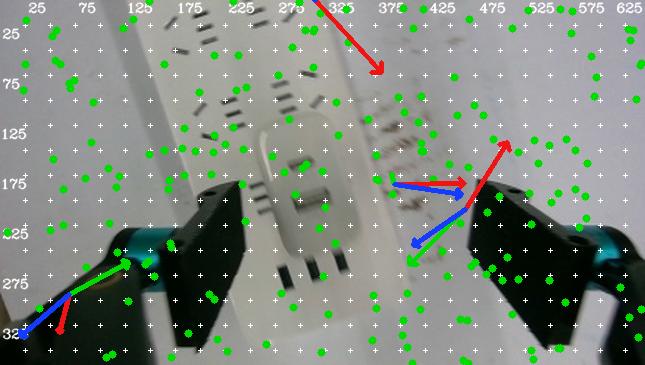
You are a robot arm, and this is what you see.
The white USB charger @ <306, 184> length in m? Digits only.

0.065

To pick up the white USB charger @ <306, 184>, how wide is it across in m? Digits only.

0.039

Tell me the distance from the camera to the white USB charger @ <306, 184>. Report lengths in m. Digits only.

0.158

